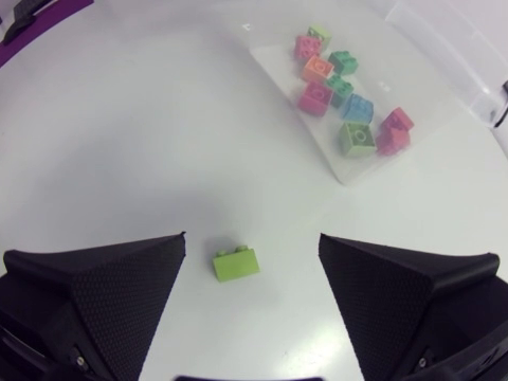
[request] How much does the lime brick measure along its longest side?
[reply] Roughly 3.2 cm.
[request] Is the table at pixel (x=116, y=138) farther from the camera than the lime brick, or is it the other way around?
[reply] The table.
